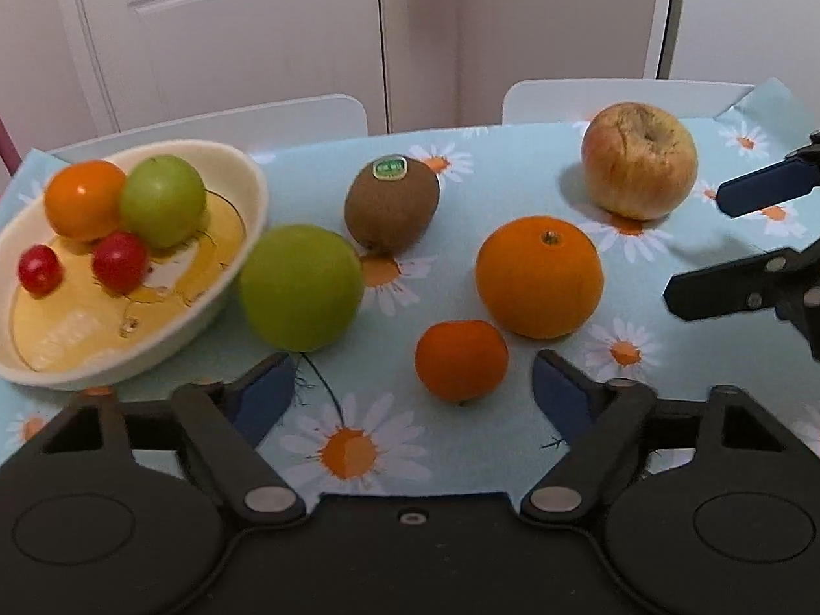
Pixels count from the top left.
> which one's actually smaller, the wrinkled yellow-red apple at (639,159) or the green fruit at (162,202)?
green fruit
> The small tangerine won't move. To reach it, does the green fruit at (162,202) go up or down in the image?
down
> Does the kiwi measure more than 2 centimeters in width?
Yes.
> On screen, must the wrinkled yellow-red apple at (639,159) move down or up to reach the big green apple at (301,288)?
down
> Down or up in the picture: which way must the cream bowl at (255,191) go to end up at the small tangerine?
down
> To get to the wrinkled yellow-red apple at (639,159) in this view, which way must the cream bowl at (255,191) slide, left or right?
right
> To be centred horizontally in the shot, must the green fruit at (162,202) move to the right or to the left?
right
> In comparison with the green fruit at (162,202), is the small tangerine positioned left or right in the photo?
right
